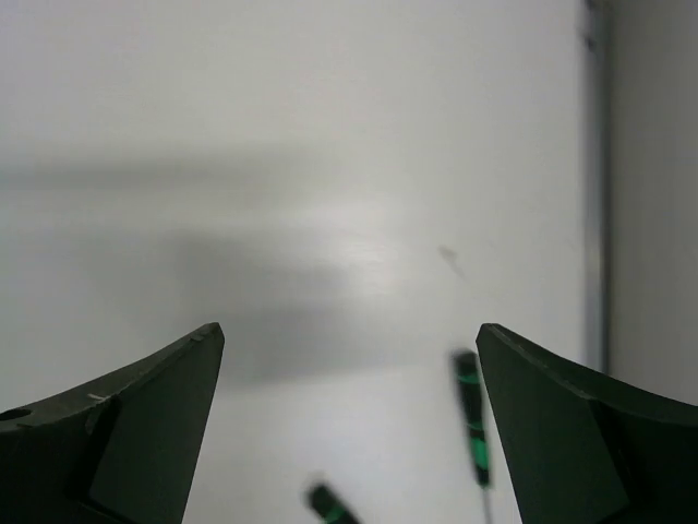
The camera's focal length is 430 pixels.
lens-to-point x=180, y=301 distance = 253 mm
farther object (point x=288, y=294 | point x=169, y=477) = point x=288, y=294
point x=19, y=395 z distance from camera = 238 mm
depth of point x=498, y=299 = 299 mm
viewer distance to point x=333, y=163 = 268 mm
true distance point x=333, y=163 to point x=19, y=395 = 224 mm
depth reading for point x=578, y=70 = 302 mm
